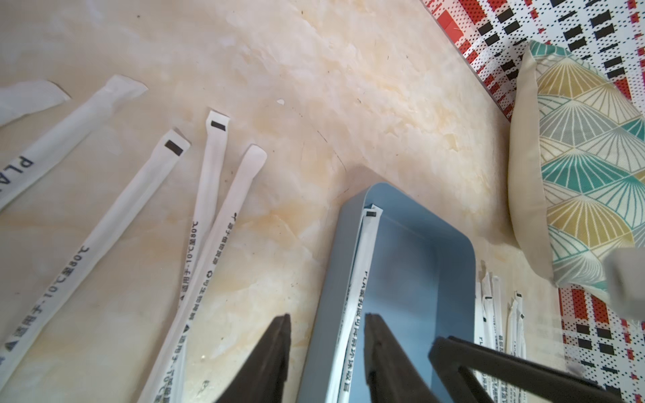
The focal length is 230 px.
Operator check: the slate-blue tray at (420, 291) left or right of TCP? Right for the slate-blue tray at (420, 291).
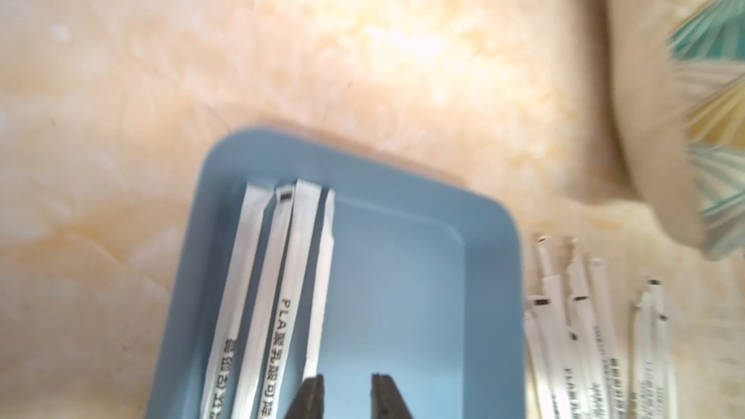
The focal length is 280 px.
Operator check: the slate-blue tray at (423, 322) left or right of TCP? Right for the slate-blue tray at (423, 322).
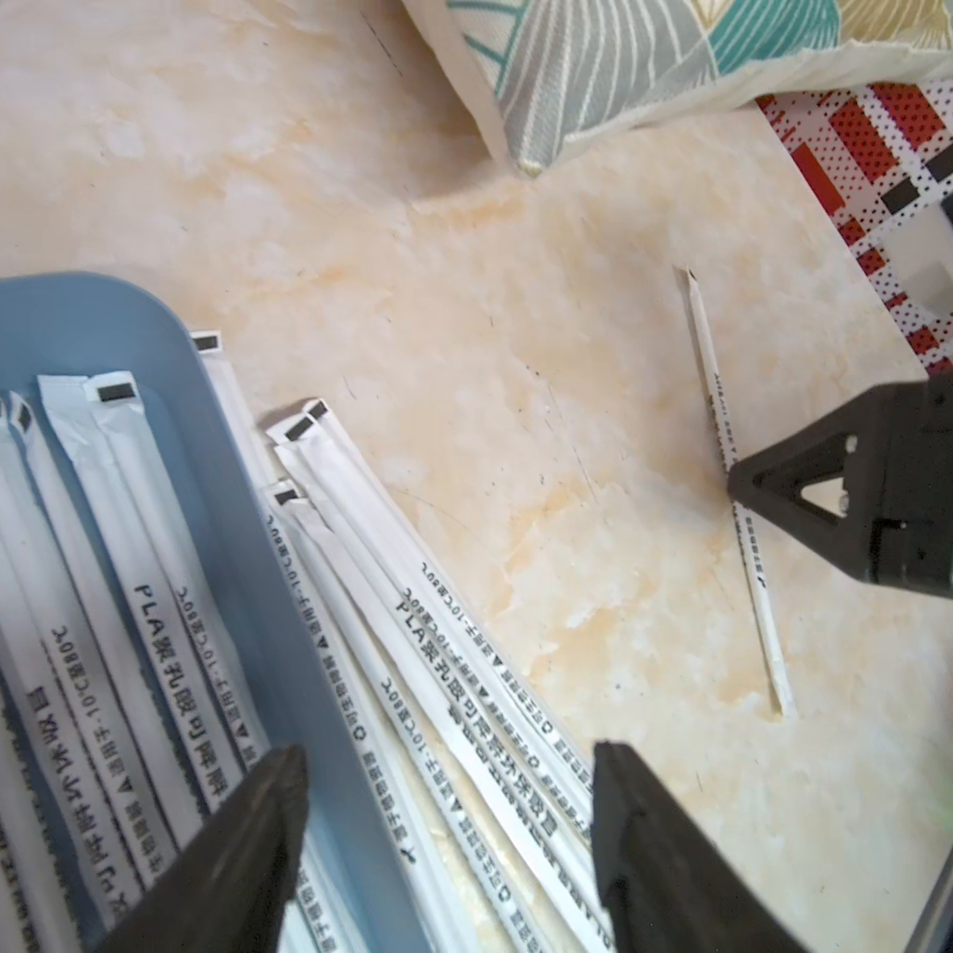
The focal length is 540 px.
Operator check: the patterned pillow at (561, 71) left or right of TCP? Right for the patterned pillow at (561, 71).
